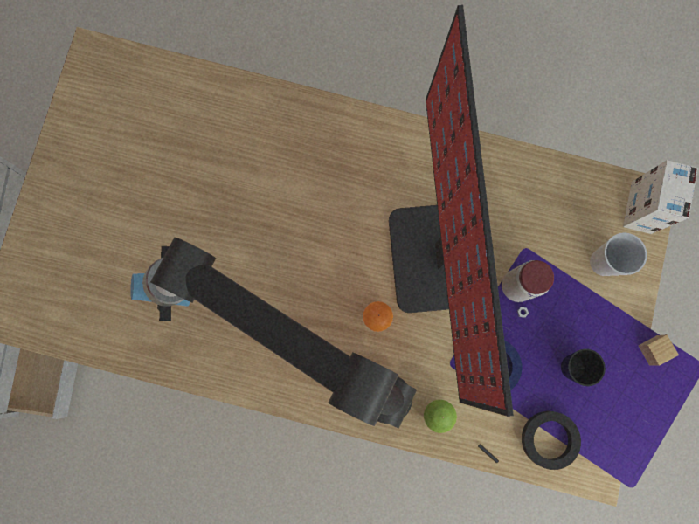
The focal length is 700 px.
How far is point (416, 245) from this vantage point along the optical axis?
144.8 centimetres

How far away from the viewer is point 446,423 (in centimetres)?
134.9

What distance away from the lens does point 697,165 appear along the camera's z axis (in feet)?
7.027

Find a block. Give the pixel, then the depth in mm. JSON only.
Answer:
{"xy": [658, 350], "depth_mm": 1390}

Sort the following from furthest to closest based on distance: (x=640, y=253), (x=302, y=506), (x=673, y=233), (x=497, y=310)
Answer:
(x=673, y=233)
(x=302, y=506)
(x=640, y=253)
(x=497, y=310)

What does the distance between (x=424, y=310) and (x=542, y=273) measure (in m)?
0.252

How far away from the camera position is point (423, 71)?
2.167 m

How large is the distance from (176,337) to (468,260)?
0.655 meters

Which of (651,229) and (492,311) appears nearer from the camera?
(492,311)

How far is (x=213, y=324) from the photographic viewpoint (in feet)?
4.673

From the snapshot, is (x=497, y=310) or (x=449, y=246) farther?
(x=449, y=246)

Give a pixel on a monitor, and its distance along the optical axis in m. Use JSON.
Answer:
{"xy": [456, 236], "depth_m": 1.157}

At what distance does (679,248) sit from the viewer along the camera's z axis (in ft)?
6.896

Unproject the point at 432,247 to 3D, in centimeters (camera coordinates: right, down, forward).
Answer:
(17.3, -3.0, 144.8)

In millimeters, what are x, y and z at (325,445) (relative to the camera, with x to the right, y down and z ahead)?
(-68, 524, 1993)

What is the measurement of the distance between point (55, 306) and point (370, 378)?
30.73 inches

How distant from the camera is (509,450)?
1.401 m

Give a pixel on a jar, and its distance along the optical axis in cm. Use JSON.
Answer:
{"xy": [528, 280], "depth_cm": 130.5}

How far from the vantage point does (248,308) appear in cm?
102.9

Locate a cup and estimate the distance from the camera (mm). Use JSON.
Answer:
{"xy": [619, 256], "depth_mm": 1442}

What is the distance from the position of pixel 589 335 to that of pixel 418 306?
35.6 cm
